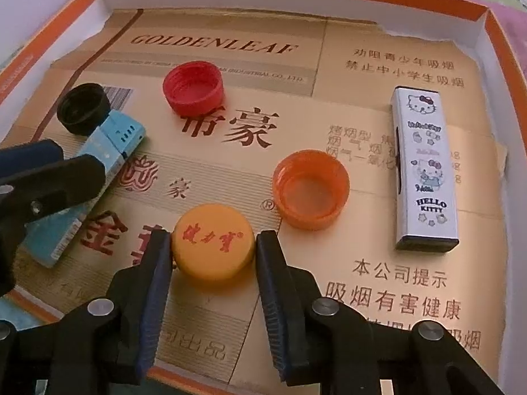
Along the horizontal axis of the image, is the orange cap seen at (309, 179) left or right of the round yellow-orange plastic bottle cap seen at (211, 238)?
Answer:
right
Assess: is the orange cap seen at (309, 179) too wide for a finger spread of 40 mm?
Answer:
no
Do you think the round yellow-orange plastic bottle cap seen at (211, 238) is too wide for the gripper fingers if they open to 40 mm?
Answer:
no
